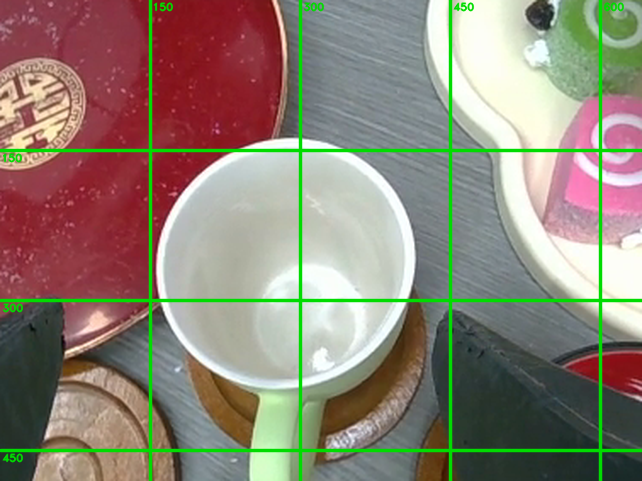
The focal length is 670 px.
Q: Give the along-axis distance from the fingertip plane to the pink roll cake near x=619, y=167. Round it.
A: Approx. 12 centimeters.
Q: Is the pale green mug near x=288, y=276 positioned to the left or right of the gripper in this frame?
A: Right.
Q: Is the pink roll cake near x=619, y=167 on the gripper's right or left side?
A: Right.
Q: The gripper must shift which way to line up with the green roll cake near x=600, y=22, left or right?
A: Right.
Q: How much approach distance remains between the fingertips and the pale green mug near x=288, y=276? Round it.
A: Approx. 10 centimeters.
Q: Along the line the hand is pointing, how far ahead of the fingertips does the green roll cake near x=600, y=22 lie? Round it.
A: Approx. 18 centimeters.
